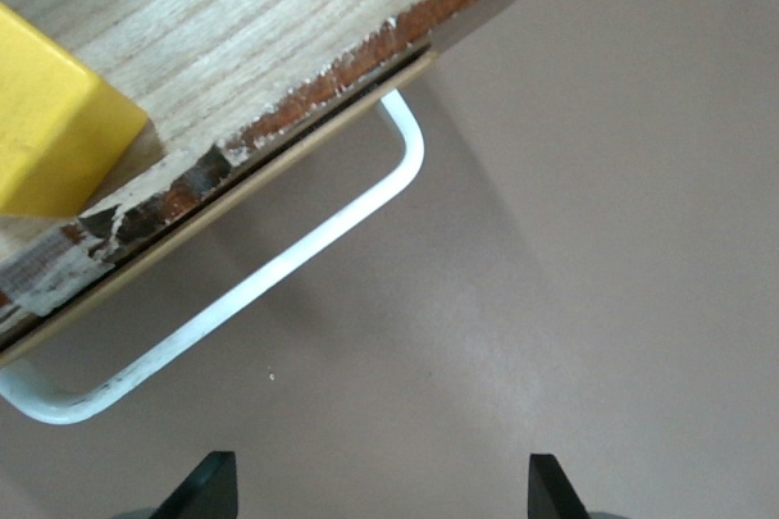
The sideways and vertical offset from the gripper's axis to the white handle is 116 mm to the left and 30 mm up.
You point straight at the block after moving 88 mm to the left and 112 mm up.
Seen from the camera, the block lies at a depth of 139 mm.
